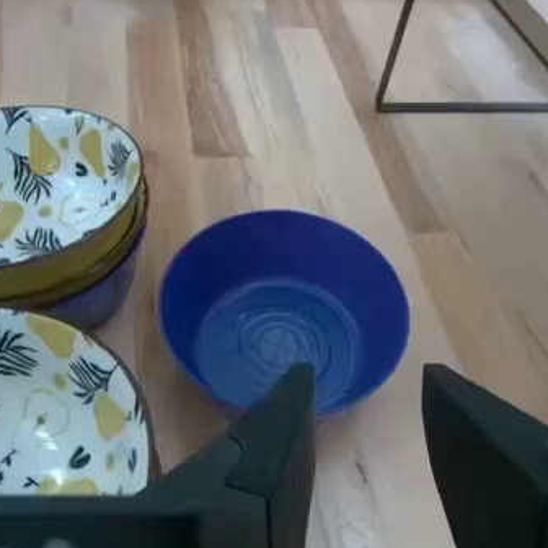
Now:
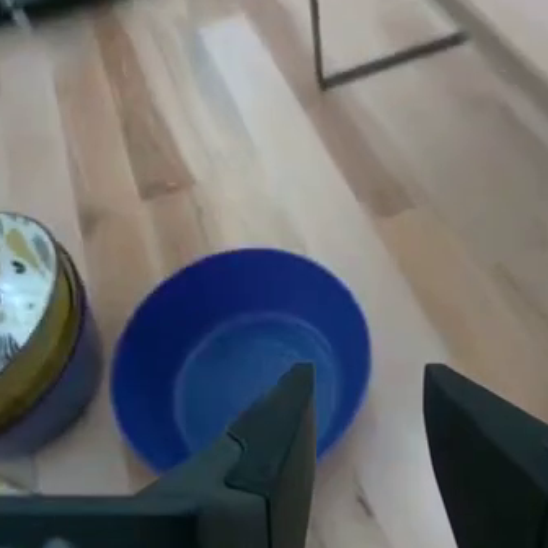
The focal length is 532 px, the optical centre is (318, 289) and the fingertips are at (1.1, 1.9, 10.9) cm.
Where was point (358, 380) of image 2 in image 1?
[382, 359]
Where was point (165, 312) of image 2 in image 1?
[213, 252]
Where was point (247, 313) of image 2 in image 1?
[287, 276]
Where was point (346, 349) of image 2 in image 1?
[373, 329]
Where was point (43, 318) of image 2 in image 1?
[104, 224]
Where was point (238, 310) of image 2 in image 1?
[280, 271]
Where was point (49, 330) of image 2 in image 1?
[106, 237]
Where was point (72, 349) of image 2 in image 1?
[118, 263]
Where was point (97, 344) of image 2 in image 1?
[136, 267]
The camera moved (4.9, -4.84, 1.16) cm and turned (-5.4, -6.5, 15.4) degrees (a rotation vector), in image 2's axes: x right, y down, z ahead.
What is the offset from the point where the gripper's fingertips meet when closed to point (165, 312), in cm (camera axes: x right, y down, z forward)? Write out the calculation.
Match in image 1: (213, 252)
Lens distortion: small
Without the rotation = (213, 252) rotated by (5.4, 6.5, -15.4) degrees = (261, 224)
Shift in x = 261 - 165 = 96 px
Pixels from centre = 261 - 318 = -57 px
Depth = (focal length * move right - pixels from centre * move ahead) / shift = (532 * 4.9 - (-57) * 1.16) / 96 = (2606.8 - (-66.12)) / 96 = 2672.92 / 96 = 27.8 cm
Right of the camera = (x - centre x) * depth / focal length = (165 - 318) * 27.8 / 532 = -8.0 cm
Down from the camera = (y - centre y) * depth / focal length = (312 - 289) * 27.8 / 532 = 1.2 cm
Offset = (right, down, depth) - fingertips = (-8.0, 1.2, 27.8) - (1.1, 1.9, 10.9) = (-9.1, -0.7, 16.9) cm
Would closing now pinch that exact spot? no
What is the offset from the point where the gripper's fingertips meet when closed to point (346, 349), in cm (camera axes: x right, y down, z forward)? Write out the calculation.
Match in image 1: (373, 329)
Lens distortion: small
Without the rotation = (373, 329) rotated by (5.4, 6.5, -15.4) degrees = (436, 255)
Shift in y = 255 - 349 = -94 px
Pixels from centre = 255 - 289 = -34 px
Depth = (focal length * move down - pixels from centre * move ahead) / shift = (532 * (-4.84) - (-34) * 1.16) / (-94) = (-2574.88 - (-39.44)) / (-94) = -2535.44 / (-94) = 27.0 cm
Right of the camera = (x - centre x) * depth / focal length = (346 - 318) * 27.0 / 532 = 1.4 cm
Down from the camera = (y - centre y) * depth / focal length = (349 - 289) * 27.0 / 532 = 3.0 cm
Offset = (right, down, depth) - fingertips = (1.4, 3.0, 27.0) - (1.1, 1.9, 10.9) = (0.3, 1.1, 16.1) cm
Would closing now pinch that exact spot? no
